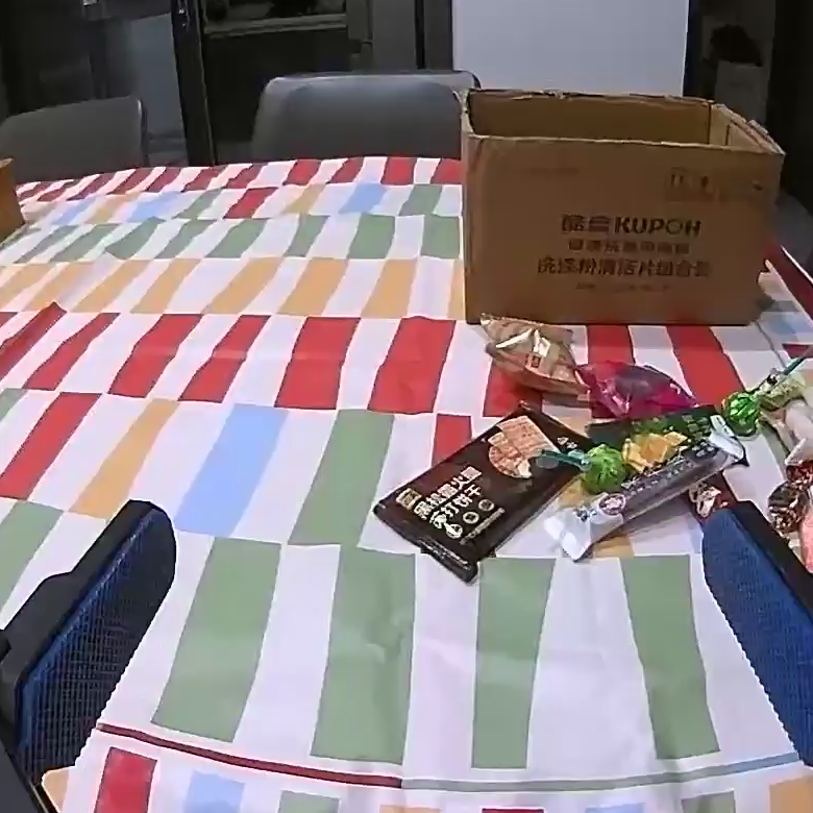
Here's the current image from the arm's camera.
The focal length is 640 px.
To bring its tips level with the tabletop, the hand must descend 15.4 cm.
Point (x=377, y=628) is 0.0 cm above the tabletop.
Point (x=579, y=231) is 8.1 cm above the tabletop.
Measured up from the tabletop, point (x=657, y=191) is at 11.3 cm.
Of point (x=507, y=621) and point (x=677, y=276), point (x=507, y=621) is lower.
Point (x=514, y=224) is 8.5 cm above the tabletop.
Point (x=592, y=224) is 8.6 cm above the tabletop.
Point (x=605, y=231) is 8.1 cm above the tabletop.
